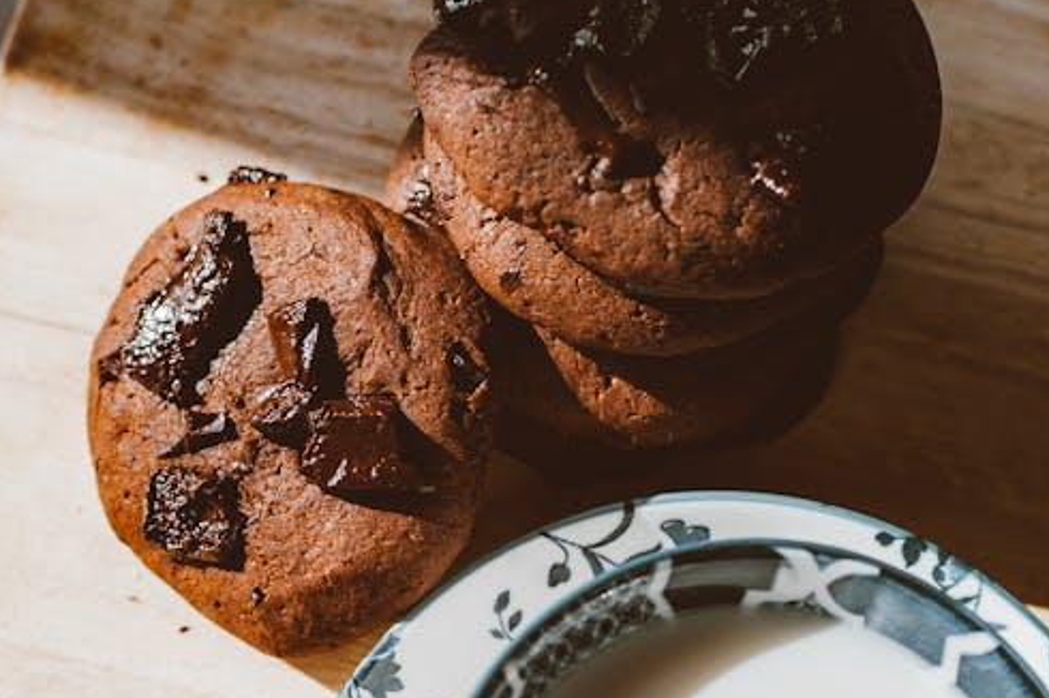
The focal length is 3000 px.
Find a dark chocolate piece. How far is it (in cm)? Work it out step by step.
Pixel: (193, 313)
Edges: (148, 388), (242, 223)
Size in pixels = sqrt((242 - 148)^2 + (388 - 223)^2) = 190 px
Actual size ≈ 3.2 cm
Distance from the camera = focal length * actual size / size in pixels = 3000 * 3.2 / 190 = 50.5 cm
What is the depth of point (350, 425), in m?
0.499
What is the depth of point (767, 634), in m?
0.461
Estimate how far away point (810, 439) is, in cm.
53.8
